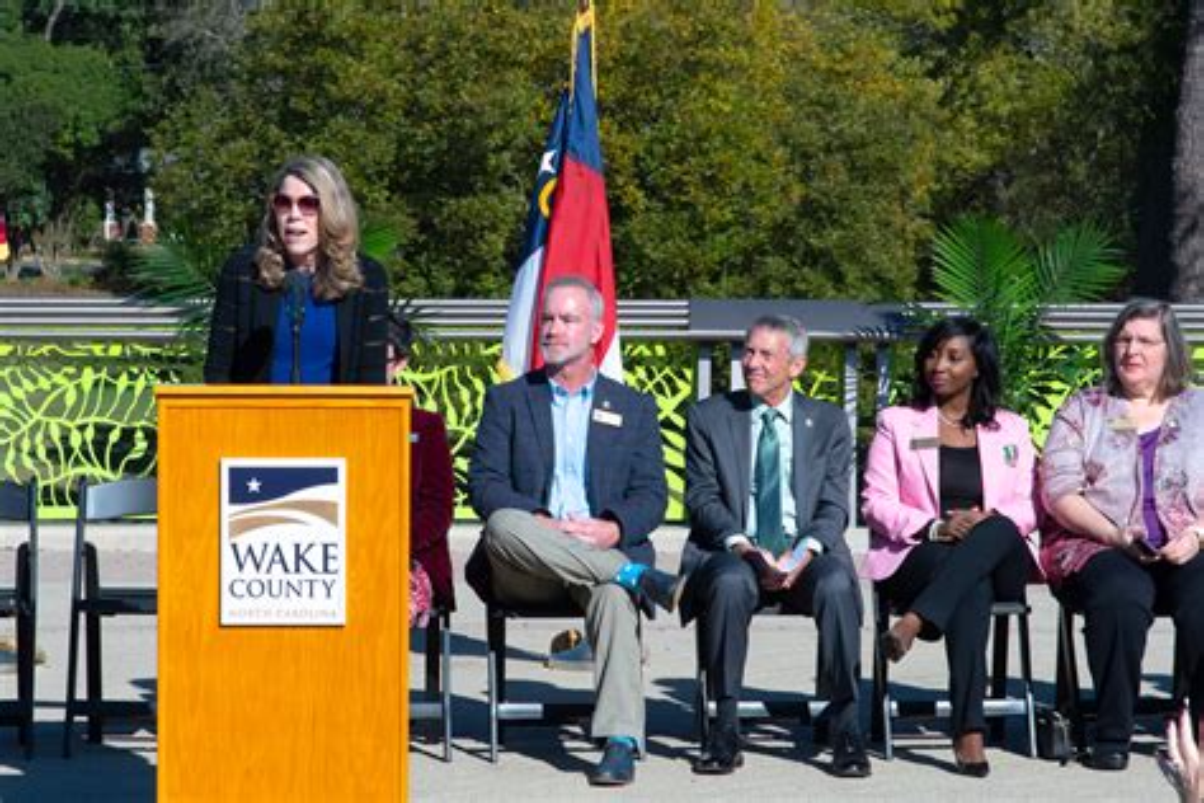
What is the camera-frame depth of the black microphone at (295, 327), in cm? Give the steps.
Opposite edges: (297, 271), (290, 384)
Physical span across the line of sight ≈ 30.7 cm
Span in the image = √((297 − 290)² + (384 − 271)²) = 113 px
Focal length ≈ 3440 px
Depth = focal length × physical span / span in the image = 3440 × 30.7 / 113 = 934.6 cm
